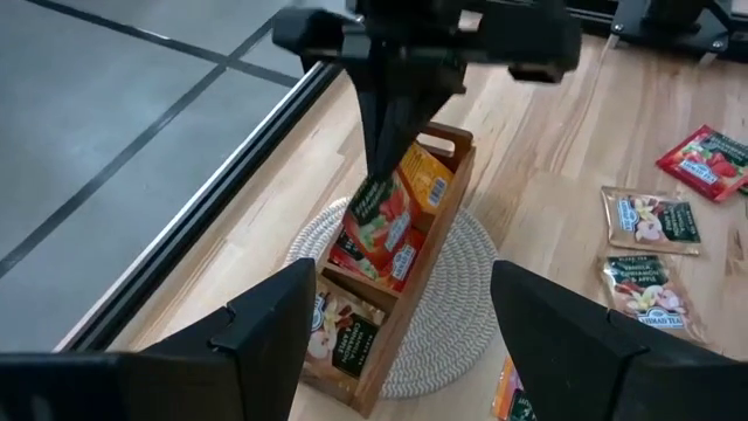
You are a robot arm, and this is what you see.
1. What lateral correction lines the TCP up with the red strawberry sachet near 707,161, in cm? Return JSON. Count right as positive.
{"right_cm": 32.1}
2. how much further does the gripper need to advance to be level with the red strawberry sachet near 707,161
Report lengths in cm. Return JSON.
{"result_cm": 27.6}
